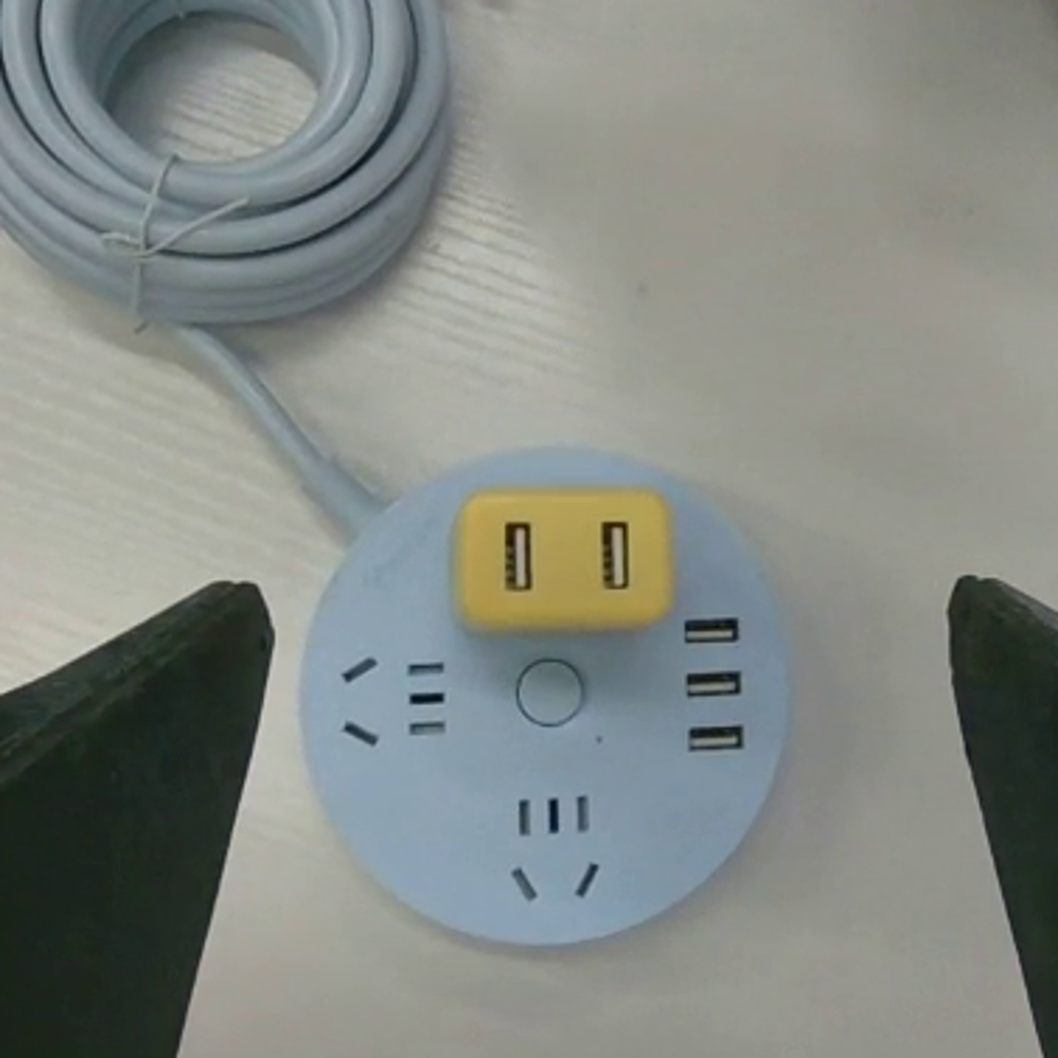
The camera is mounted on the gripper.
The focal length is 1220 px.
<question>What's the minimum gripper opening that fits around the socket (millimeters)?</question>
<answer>107 millimetres.</answer>
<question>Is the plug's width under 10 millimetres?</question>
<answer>No.</answer>
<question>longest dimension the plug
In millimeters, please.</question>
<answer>40 millimetres.</answer>
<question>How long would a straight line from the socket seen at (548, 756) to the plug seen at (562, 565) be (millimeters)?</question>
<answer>61 millimetres.</answer>
